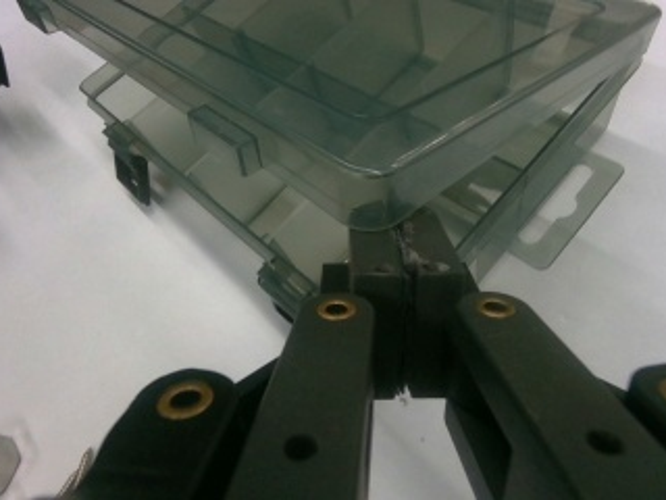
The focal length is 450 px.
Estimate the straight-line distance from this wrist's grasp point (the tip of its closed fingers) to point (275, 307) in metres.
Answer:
0.073

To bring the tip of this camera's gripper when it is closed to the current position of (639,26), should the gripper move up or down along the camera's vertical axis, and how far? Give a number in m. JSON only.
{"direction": "up", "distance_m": 0.077}

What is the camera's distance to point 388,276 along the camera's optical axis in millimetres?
80

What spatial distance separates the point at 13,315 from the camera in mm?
214

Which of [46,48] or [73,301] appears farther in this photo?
[46,48]

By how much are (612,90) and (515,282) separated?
2.74 inches

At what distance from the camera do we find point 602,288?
145mm

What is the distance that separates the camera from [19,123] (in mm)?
298

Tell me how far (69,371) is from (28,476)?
0.038 metres

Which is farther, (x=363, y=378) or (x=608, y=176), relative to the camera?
(x=608, y=176)

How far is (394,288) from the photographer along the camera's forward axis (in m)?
0.080

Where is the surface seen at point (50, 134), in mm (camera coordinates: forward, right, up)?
(282, -171, 70)

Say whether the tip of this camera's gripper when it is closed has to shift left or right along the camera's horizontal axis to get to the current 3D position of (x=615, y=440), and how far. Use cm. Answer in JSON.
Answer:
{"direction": "right", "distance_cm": 1.7}

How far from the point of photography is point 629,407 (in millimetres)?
58

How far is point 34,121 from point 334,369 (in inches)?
12.44

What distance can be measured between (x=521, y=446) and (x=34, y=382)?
0.664 feet

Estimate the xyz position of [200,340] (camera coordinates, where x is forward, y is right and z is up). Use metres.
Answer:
(0.177, -0.051, -0.035)

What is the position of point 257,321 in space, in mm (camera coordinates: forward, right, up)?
(174, -29, -27)

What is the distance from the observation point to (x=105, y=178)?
0.245 metres

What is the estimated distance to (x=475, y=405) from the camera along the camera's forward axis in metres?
0.070

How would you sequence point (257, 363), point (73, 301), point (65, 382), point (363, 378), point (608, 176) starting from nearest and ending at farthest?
point (363, 378) → point (608, 176) → point (257, 363) → point (65, 382) → point (73, 301)

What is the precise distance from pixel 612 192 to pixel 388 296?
126 mm

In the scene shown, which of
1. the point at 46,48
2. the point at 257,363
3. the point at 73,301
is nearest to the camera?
the point at 257,363

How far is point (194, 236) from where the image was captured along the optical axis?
8.10 inches

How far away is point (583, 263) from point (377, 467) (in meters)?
0.096

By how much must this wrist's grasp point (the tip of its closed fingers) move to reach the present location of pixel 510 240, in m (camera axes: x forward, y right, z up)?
(0.014, 0.036, 0.009)
